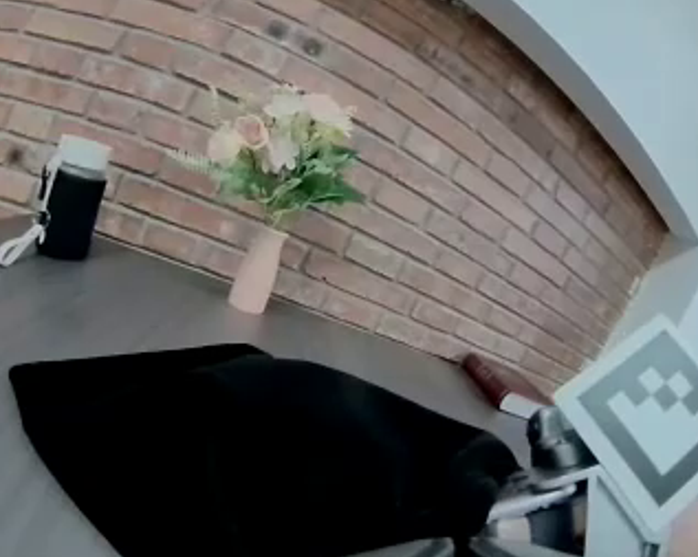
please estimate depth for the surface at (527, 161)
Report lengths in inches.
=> Around 27.0 inches.
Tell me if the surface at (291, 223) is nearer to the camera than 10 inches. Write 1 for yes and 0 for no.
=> 0
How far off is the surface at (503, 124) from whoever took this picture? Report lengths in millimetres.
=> I'd say 663 millimetres.
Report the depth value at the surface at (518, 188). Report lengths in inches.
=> Somewhere near 27.4 inches.
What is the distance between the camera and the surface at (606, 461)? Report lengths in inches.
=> 2.8 inches, roughly.
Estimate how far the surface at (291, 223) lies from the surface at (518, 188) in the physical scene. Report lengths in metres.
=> About 0.487 metres, straight-line.
